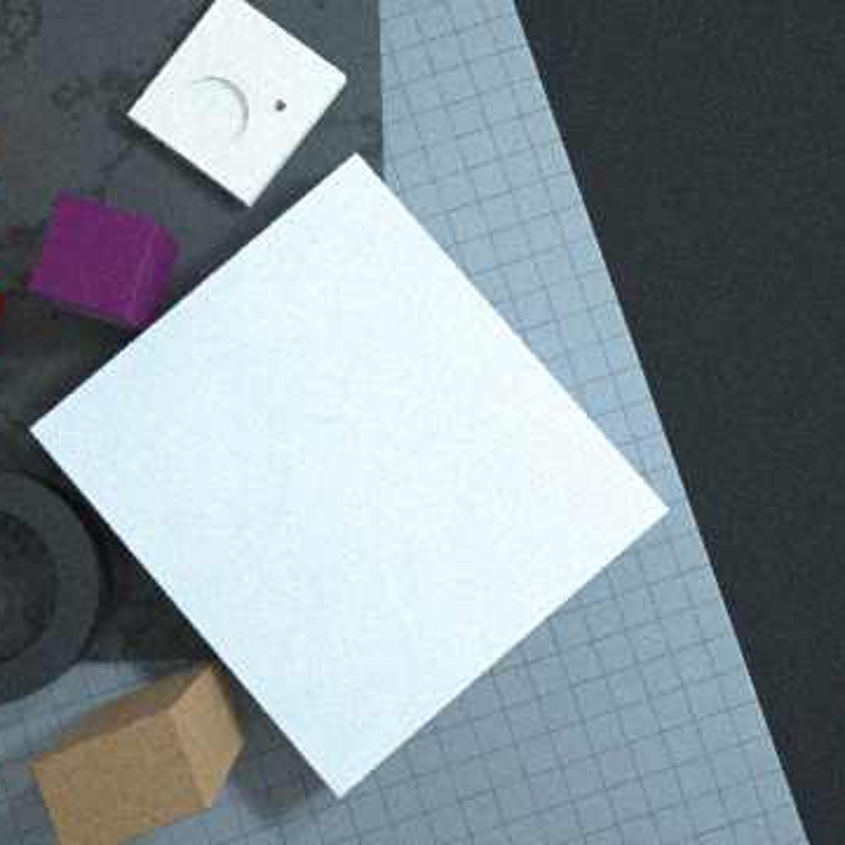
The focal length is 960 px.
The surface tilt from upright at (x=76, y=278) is 90°.
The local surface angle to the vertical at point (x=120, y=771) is 90°.
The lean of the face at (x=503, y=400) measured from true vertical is 90°.
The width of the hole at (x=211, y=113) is 4 cm.
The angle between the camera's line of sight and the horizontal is 86°.
